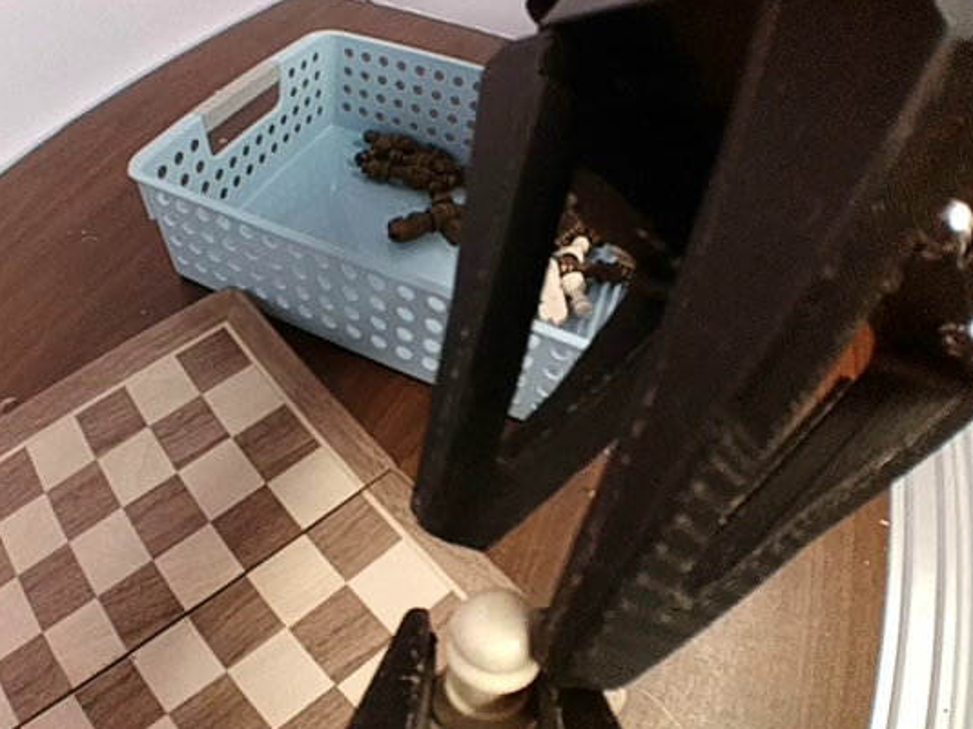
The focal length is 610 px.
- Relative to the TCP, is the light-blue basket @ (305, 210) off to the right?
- No
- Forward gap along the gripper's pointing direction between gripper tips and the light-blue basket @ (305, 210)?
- About 33.3 cm
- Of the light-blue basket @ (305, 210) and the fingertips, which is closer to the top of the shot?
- The light-blue basket @ (305, 210)
